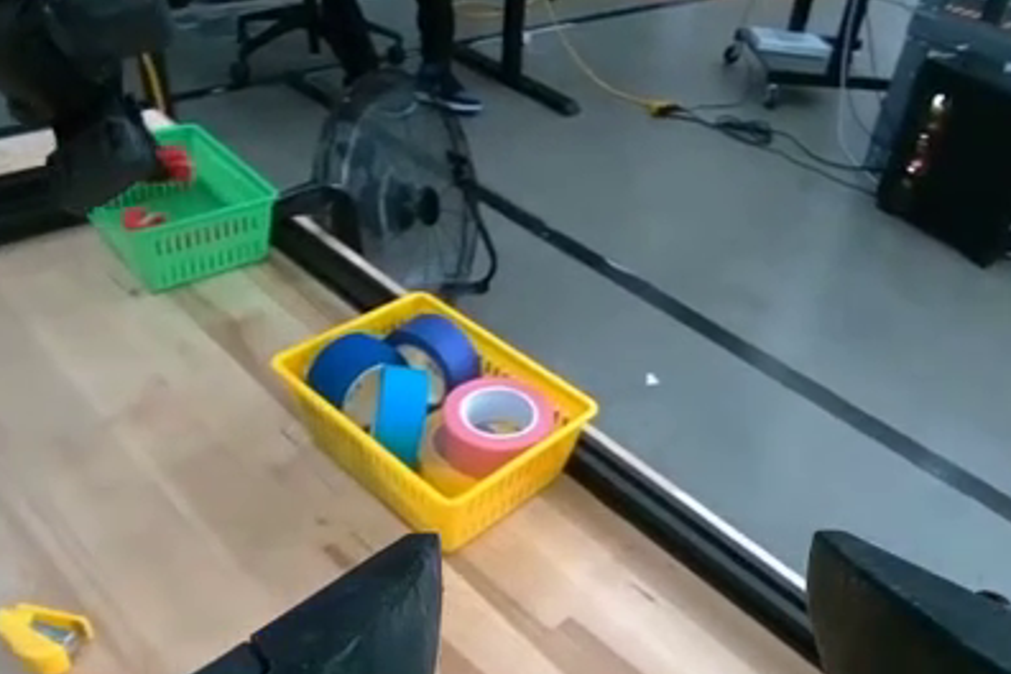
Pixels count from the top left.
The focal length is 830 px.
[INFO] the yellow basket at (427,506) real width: 152mm
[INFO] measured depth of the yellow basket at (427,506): 412mm
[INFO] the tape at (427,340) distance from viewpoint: 482mm
